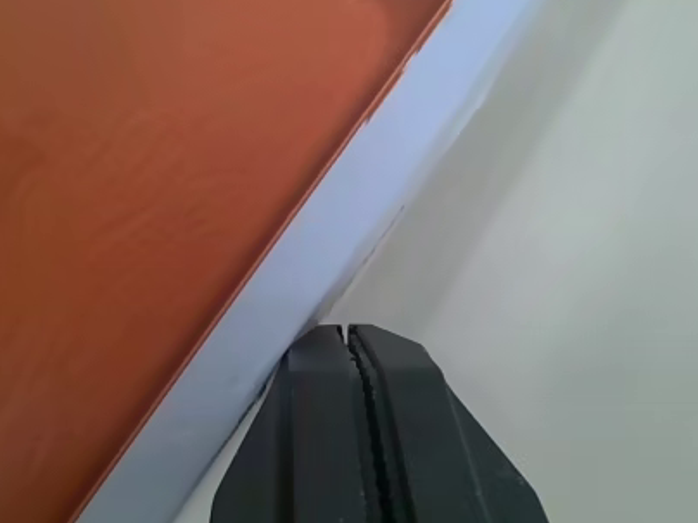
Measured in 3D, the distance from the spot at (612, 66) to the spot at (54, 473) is 13.2 cm.
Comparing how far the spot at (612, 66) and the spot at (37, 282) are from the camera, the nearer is the spot at (37, 282).
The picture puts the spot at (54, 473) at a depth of 7.8 cm.
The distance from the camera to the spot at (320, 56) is 10.0 cm.
